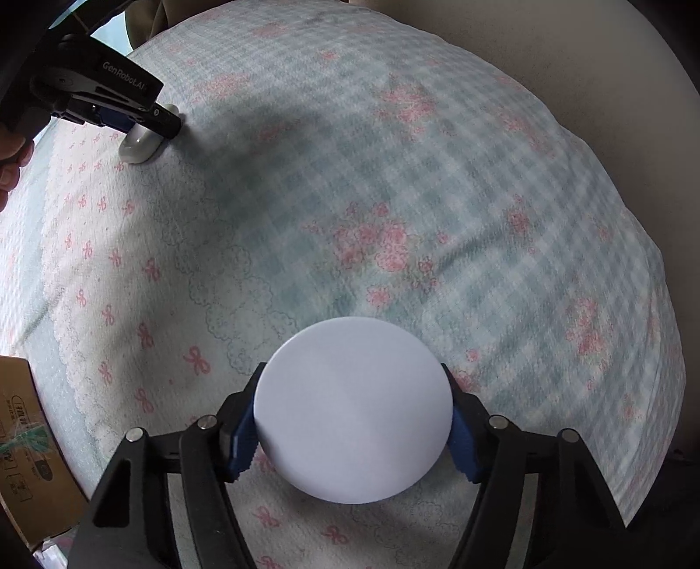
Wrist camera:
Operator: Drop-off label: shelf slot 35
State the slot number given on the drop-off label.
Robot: The drop-off label gives slot number 35.
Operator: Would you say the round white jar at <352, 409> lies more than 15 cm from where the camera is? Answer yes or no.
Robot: no
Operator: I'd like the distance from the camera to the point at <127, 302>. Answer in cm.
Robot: 11.7 cm
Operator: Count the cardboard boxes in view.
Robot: There is one cardboard box in view.
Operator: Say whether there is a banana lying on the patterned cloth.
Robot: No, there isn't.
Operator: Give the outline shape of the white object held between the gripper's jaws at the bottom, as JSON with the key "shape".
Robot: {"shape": "round"}
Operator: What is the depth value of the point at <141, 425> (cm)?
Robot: 10.6 cm
